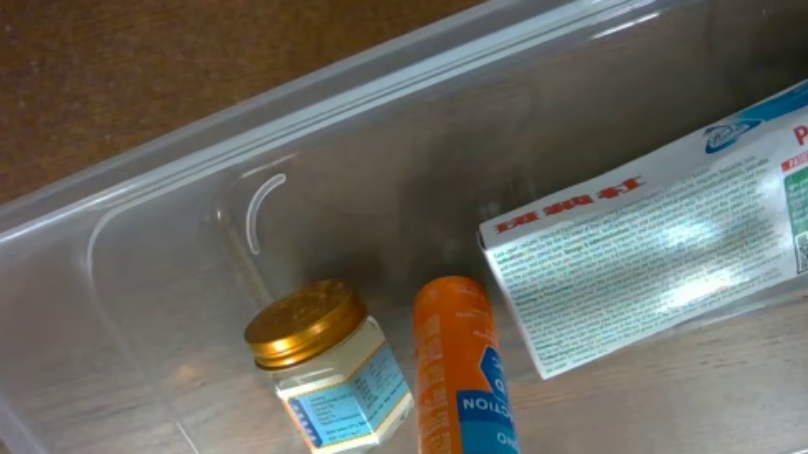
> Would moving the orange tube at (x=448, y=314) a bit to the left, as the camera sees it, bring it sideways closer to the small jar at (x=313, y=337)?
Yes.
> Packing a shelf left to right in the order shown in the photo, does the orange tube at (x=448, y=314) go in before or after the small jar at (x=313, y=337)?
After.
